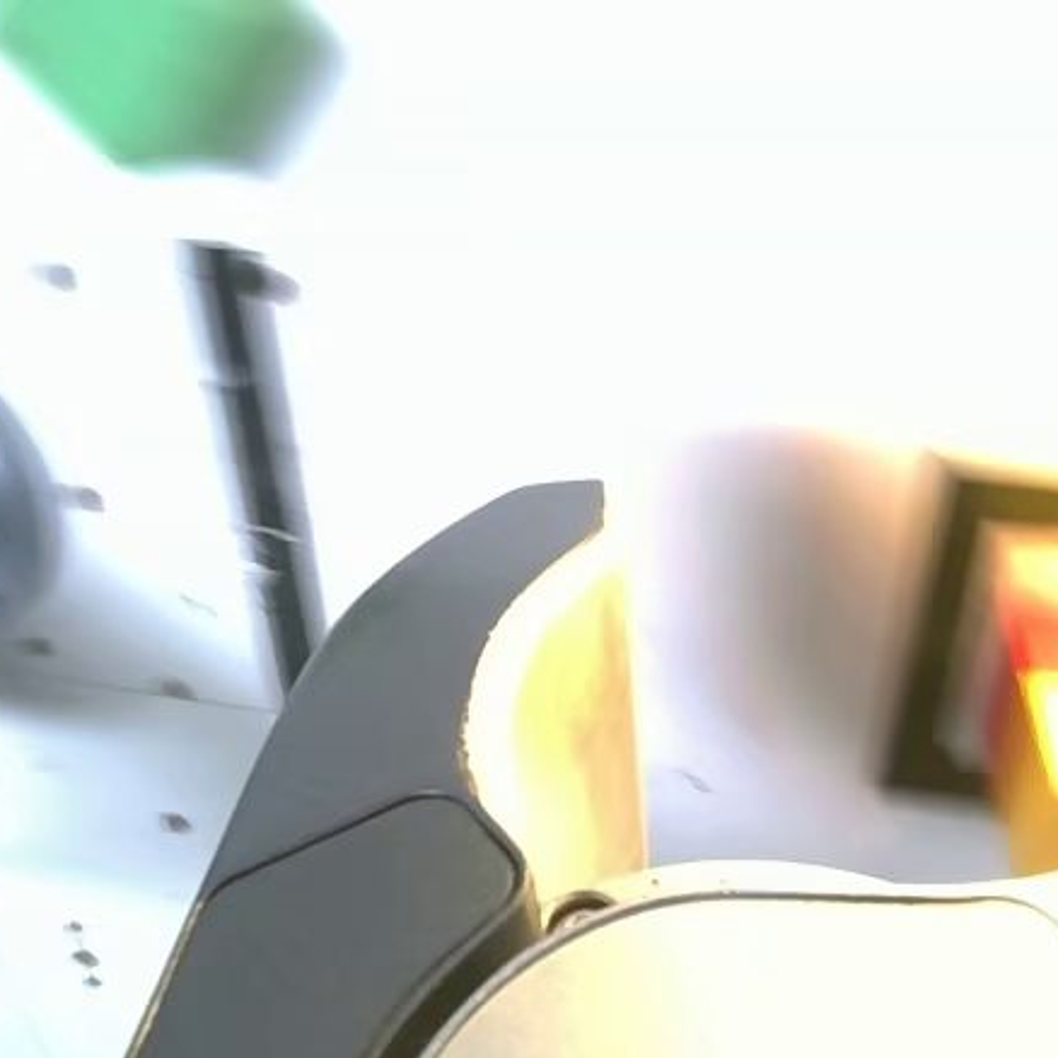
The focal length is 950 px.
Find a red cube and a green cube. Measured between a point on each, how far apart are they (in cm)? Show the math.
Red cube: at (1020, 646), depth ~ 23.5 cm
Green cube: at (153, 73), depth ~ 17.7 cm
Gap across the image ~ 22.0 cm
Depth gap = 23.5 - 17.7 = 5.8 cm
Total distance = sqrt(gap across the image**2 + depth gap**2) = sqrt(22.0**2 + 5.8**2) = 22.8 cm
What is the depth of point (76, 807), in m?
0.359
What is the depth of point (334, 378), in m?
0.247
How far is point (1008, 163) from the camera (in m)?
0.192
